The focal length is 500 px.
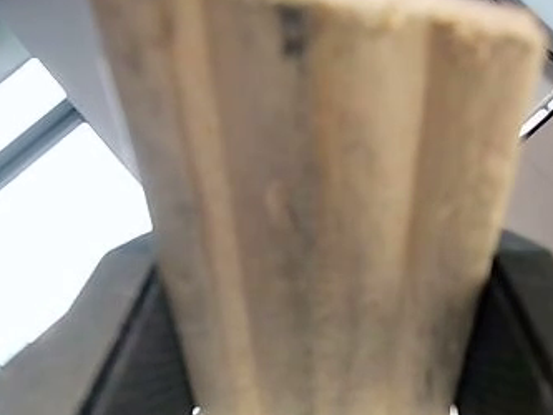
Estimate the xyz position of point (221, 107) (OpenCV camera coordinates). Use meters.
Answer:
(-0.006, -0.011, 0.056)

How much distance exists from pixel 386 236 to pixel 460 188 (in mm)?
11

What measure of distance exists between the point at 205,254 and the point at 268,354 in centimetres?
1.7

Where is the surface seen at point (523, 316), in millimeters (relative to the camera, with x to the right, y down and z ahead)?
(30, 13, 59)

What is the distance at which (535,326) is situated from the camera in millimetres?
58

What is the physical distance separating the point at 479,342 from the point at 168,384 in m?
0.04

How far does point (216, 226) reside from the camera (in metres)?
0.06

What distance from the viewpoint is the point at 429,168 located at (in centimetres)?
5.8

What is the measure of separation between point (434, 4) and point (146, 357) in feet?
0.18

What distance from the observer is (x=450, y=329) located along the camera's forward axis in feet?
0.23

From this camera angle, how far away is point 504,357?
0.06 metres

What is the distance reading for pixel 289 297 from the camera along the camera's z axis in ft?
0.21

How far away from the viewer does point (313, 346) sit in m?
0.07

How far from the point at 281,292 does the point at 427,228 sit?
0.02 meters

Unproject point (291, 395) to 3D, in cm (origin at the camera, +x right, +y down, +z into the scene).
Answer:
(0.2, 2.7, 7.2)

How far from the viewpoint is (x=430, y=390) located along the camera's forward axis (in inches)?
2.90

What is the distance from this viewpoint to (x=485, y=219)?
62 millimetres
